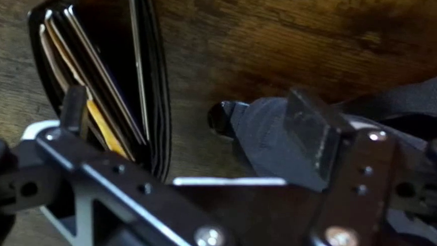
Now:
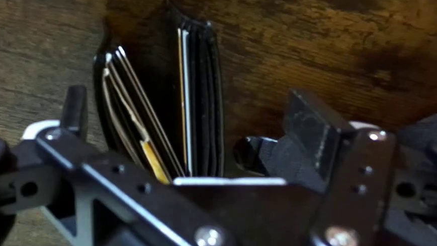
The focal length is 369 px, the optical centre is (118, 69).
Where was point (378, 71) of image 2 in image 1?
[366, 33]
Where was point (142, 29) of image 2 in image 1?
out of view
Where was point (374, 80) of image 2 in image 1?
[362, 43]
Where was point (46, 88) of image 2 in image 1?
[19, 52]
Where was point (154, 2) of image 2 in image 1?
out of view
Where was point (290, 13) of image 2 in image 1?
out of view
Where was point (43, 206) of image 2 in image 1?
on the gripper
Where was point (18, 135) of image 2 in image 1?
out of view
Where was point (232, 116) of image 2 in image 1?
[208, 81]
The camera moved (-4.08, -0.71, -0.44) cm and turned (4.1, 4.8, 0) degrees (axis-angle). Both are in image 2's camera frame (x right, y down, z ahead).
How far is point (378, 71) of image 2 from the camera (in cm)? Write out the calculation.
Match in image 1: (366, 33)
Lens distortion: small
Without the rotation = (366, 33) rotated by (-4.1, -4.8, 0) degrees = (322, 61)
Disparity in x = 322 - 378 = -56 px
Pixels from centre = 322 - 118 = 204 px
Depth = (focal length * move right - pixels from centre * move ahead) / disparity = (369 * (-4.08) - 204 * (-0.44)) / (-56) = (-1505.52 - (-89.76)) / (-56) = -1415.76 / (-56) = 25.3 cm
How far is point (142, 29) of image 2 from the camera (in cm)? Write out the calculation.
Match in image 1: out of view, so can't triangulate
Depth by eye ≈ 24.5 cm
